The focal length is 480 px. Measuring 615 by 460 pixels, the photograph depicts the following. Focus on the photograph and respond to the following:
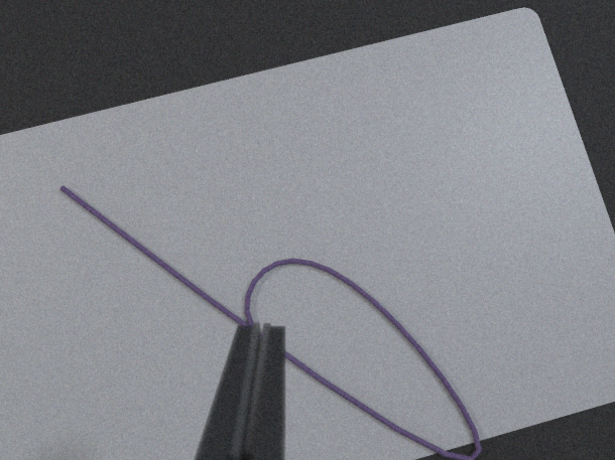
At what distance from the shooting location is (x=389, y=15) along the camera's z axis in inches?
12.20

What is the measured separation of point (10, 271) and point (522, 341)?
0.306 m

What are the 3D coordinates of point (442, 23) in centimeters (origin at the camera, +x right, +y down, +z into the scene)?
(8.7, -13.3, 31.0)

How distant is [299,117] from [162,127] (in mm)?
85

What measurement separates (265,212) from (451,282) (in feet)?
0.391

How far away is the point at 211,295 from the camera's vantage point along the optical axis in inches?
11.10

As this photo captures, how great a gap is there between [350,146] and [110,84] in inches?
6.11

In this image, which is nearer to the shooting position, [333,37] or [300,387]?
[300,387]

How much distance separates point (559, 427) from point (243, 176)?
237 millimetres

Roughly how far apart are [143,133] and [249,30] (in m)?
0.094

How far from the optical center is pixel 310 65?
0.303 metres

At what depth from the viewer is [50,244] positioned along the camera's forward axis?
0.932 feet

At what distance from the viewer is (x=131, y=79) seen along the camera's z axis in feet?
0.984

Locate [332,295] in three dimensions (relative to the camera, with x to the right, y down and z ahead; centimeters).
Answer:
(1.5, 3.9, 28.4)

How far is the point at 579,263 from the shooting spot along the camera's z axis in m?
0.290

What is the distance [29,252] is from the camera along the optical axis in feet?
0.928

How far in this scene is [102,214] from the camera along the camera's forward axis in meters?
0.287

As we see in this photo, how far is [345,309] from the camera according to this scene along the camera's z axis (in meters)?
0.283

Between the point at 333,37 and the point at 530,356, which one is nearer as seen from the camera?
the point at 530,356

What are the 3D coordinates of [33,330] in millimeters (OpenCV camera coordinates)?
(-159, 59, 277)
